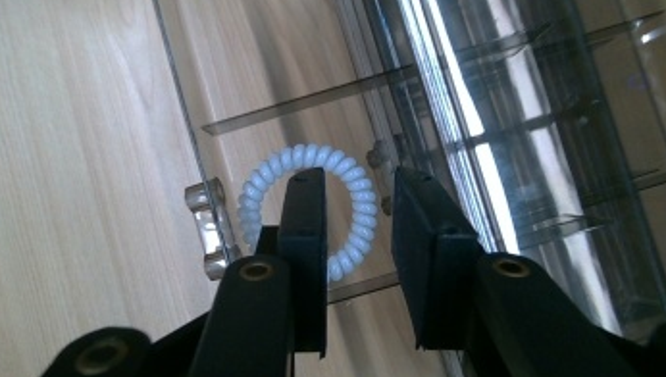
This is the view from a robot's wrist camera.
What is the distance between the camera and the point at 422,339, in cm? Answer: 8.3
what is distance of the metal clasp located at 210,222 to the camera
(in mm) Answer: 152
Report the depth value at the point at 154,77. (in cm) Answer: 23.1
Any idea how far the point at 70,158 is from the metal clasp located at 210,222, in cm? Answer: 13.1
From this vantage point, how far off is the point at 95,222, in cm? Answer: 22.9
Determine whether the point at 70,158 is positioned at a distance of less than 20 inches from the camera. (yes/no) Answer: Yes.
